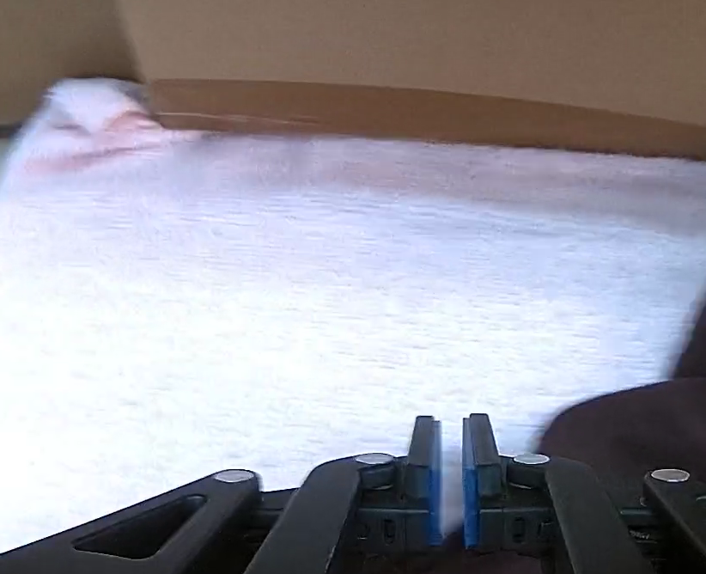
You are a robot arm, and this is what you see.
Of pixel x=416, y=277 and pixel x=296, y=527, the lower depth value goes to pixel x=296, y=527.
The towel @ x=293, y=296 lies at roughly 19 cm from the camera.
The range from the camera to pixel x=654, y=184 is 21 cm.
